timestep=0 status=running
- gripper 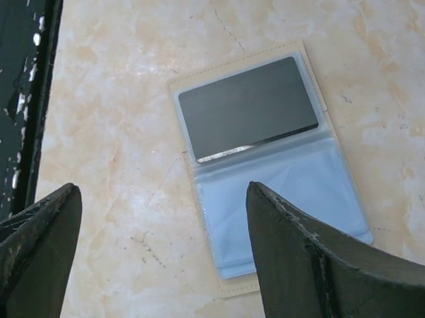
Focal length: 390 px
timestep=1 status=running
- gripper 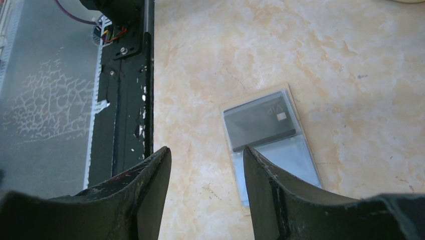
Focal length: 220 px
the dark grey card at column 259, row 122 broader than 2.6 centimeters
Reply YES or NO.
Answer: YES
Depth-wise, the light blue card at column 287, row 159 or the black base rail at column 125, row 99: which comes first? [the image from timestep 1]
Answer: the light blue card
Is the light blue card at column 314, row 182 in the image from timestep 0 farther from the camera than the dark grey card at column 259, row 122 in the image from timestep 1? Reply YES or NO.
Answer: NO
